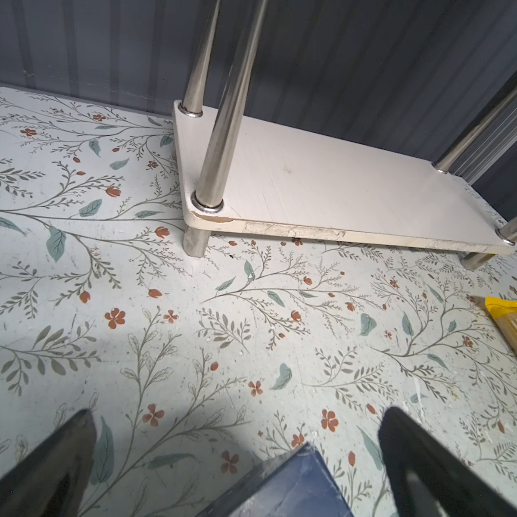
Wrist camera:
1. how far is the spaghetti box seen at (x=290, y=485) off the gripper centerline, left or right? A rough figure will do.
Right: 0.03 m
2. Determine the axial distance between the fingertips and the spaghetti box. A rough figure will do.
About 0.02 m
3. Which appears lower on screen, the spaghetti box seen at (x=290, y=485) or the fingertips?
The spaghetti box seen at (x=290, y=485)
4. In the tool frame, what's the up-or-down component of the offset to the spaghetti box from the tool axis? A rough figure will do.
Down: 0.07 m
